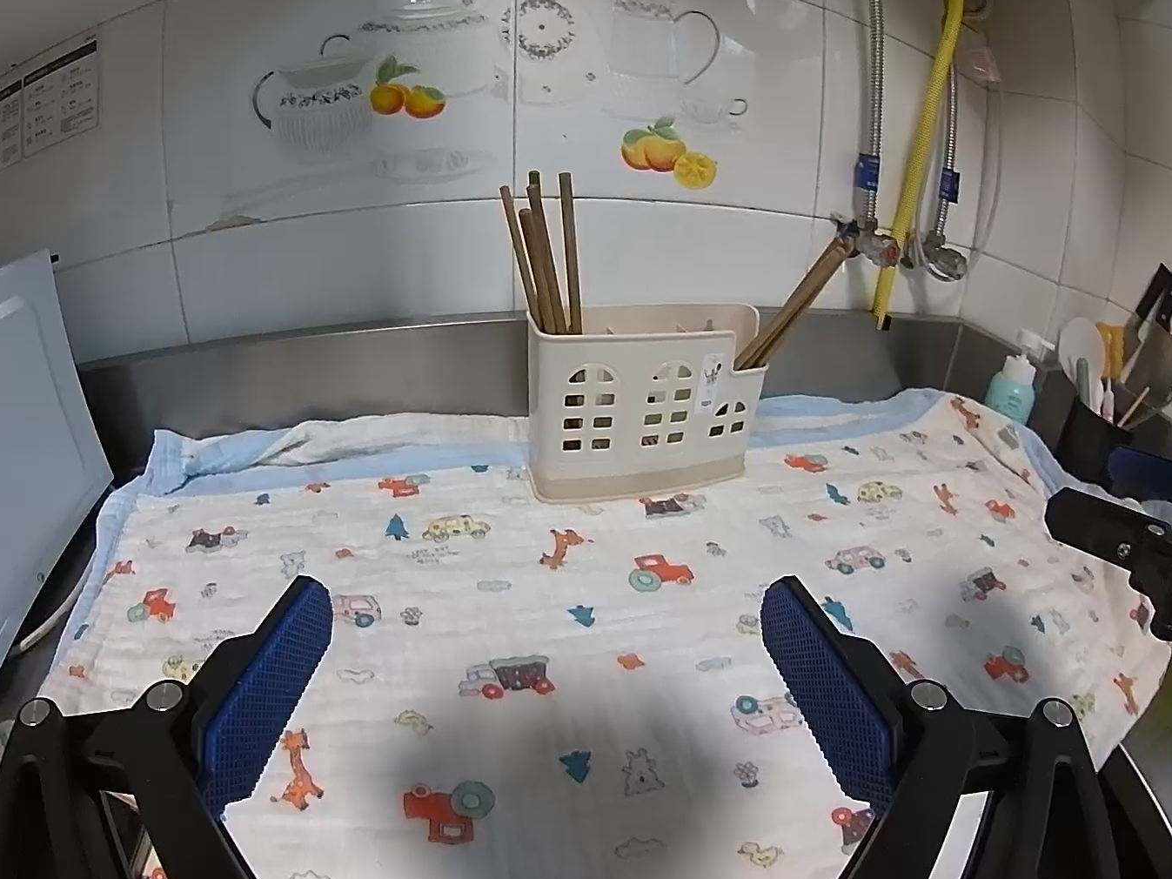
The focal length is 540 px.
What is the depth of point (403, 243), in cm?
45.1
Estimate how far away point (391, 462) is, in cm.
46.9
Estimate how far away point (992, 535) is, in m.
0.37
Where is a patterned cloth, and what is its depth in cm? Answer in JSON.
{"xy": [585, 686], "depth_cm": 27.9}
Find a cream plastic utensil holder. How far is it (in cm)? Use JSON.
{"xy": [641, 400], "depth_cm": 39.4}
